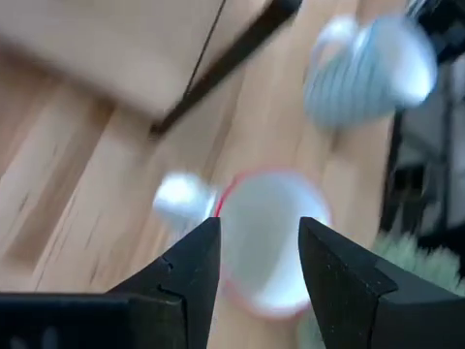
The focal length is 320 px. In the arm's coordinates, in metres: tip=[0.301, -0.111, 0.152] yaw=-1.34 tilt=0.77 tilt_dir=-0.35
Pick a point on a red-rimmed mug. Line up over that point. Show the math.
Red-rimmed mug: pixel (263, 204)
Spot straight below the gripper: (153, 250)
Error right in the image ≈ 0.042 m
Error up in the image ≈ 0.024 m
Image right, in the arm's axes = (cos(yaw), sin(yaw)) = (cos(-1.34), sin(-1.34)) = (0.229, -0.973)
Image up, in the arm's axes = (-sin(yaw), cos(yaw)) = (0.973, 0.229)
Move = error right * image right + error up * image up = 0.042 * (0.229, -0.973) + 0.024 * (0.973, 0.229) = (0.033, -0.035) m
Goal = tip + move = (0.301, -0.111) + (0.033, -0.035) = (0.334, -0.146) m
Distance to move = sqrt(0.033^2 + (-0.035)^2) = 0.048 m
Lined up to begin with (within 0.02 m)? 0.048 >= 0.02, so no
